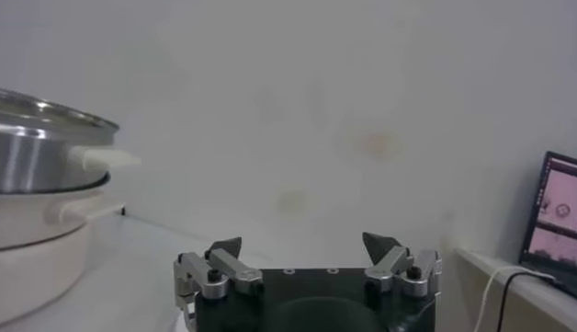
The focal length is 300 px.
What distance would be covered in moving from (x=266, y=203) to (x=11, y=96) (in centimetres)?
47.7

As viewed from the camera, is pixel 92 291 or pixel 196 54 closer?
pixel 92 291

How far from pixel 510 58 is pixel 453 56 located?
0.410 feet

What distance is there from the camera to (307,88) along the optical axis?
667mm

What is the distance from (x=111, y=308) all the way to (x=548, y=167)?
2.797 feet

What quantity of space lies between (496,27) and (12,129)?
0.84 meters

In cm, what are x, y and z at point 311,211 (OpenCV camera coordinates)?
(5.3, 10.2, 68.6)

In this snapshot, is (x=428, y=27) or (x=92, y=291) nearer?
(x=92, y=291)

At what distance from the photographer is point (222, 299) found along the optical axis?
0.14 metres

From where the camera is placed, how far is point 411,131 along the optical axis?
668 mm

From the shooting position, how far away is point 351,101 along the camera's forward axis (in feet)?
2.19

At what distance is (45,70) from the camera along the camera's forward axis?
692 millimetres

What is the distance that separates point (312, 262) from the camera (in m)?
0.70

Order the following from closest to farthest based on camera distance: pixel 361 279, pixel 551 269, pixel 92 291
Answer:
pixel 361 279, pixel 92 291, pixel 551 269

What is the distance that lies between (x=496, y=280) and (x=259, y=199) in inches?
18.97

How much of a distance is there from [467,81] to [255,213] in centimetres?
55.0

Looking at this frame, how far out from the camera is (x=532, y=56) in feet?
2.15

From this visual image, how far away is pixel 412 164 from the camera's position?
2.210 ft

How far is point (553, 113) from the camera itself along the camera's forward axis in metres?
0.66

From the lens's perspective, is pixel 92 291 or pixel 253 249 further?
pixel 253 249

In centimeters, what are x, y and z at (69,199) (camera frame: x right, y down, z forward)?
(-23.5, 3.5, 32.2)

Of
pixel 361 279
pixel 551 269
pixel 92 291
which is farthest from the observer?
pixel 551 269

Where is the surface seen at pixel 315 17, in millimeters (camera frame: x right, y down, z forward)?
(58, -321, 657)
